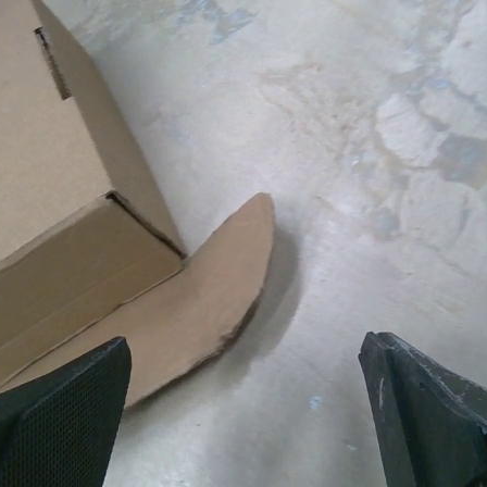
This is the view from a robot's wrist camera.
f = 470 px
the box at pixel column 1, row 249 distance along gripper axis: 4 cm.
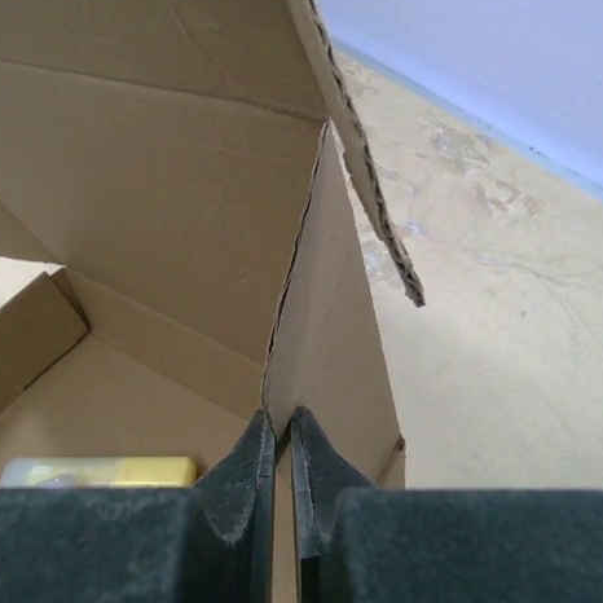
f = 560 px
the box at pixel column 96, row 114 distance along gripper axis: 8 cm.
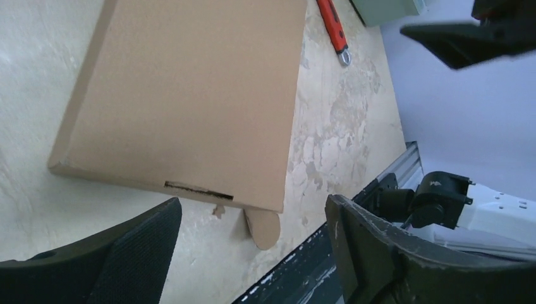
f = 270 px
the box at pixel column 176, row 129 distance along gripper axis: 7 cm.
